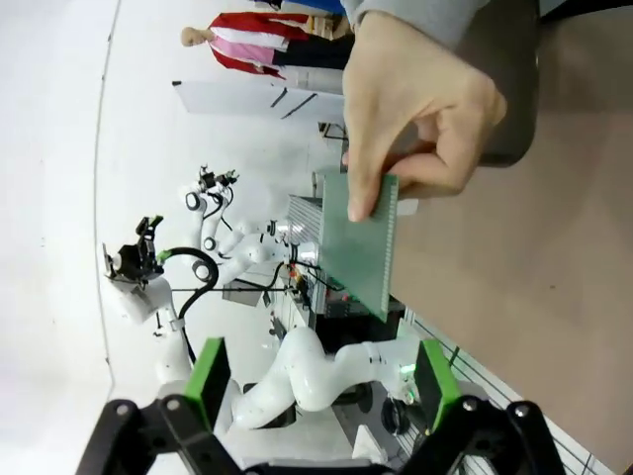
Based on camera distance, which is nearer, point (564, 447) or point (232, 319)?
point (564, 447)

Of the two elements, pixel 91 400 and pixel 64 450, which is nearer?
pixel 64 450

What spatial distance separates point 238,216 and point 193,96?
1.549m

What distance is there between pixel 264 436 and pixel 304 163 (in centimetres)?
261.7

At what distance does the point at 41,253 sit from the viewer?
266.4 centimetres

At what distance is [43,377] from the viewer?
284.3 centimetres

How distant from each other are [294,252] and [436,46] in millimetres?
1816

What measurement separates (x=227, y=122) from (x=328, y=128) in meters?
0.959

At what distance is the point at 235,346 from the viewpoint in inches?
133.78

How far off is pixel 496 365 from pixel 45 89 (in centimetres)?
376.4

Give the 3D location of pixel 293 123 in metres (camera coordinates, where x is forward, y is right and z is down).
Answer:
(3.243, -0.221, -1.206)

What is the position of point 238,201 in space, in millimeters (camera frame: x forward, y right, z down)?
(3229, -723, -444)

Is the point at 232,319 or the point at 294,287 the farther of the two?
the point at 232,319

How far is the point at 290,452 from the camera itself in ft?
9.069

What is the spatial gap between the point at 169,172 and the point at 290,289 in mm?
1574

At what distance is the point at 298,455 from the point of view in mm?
2754

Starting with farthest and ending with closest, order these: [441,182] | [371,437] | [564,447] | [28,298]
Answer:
[28,298]
[371,437]
[564,447]
[441,182]

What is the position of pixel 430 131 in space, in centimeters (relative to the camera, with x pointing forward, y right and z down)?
(21.9, 7.6, -7.9)

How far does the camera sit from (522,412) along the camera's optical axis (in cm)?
8.6

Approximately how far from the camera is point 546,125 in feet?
1.417

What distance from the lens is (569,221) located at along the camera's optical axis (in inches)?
15.87

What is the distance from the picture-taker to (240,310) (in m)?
3.328

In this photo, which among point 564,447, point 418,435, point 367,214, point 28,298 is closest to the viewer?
point 367,214
